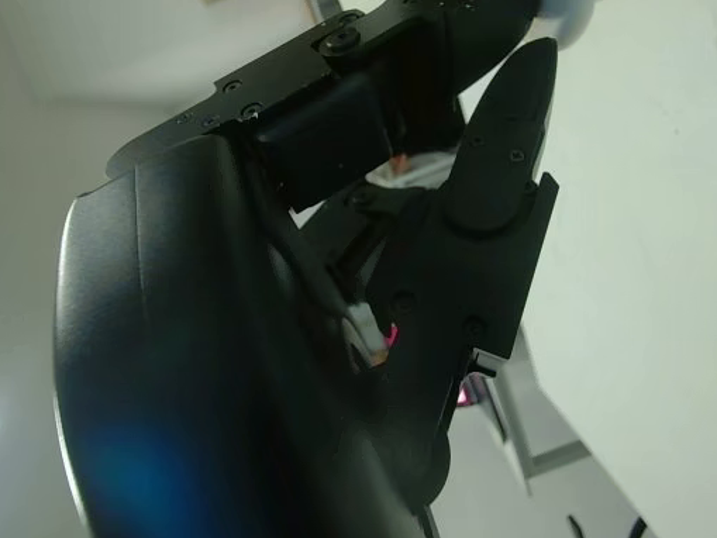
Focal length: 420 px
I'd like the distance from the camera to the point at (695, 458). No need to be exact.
Somewhere near 310mm.

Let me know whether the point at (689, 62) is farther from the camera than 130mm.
yes

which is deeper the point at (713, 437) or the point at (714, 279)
The point at (713, 437) is the farther one.

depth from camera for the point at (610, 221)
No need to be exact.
291mm from the camera.

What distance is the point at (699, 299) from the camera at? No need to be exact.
About 237mm from the camera.

